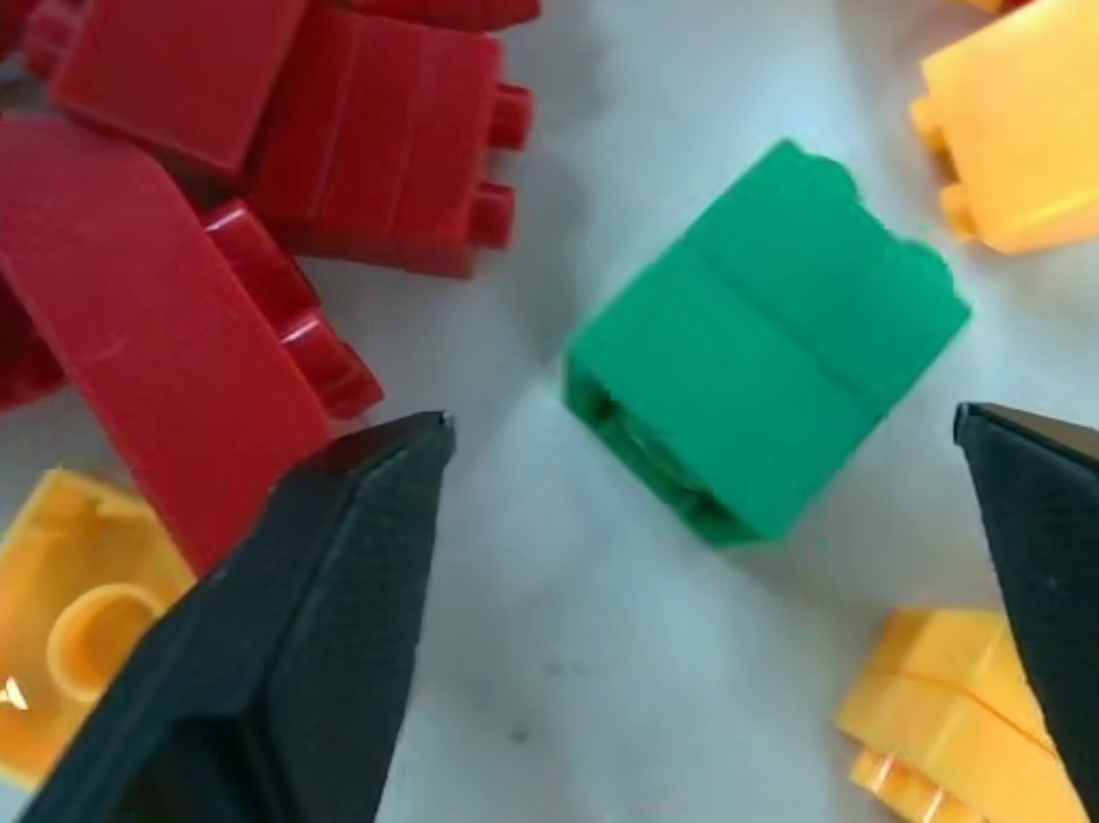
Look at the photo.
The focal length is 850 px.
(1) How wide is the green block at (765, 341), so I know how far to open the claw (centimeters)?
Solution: approx. 4.5 cm
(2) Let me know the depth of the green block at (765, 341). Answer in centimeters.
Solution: approx. 10.2 cm
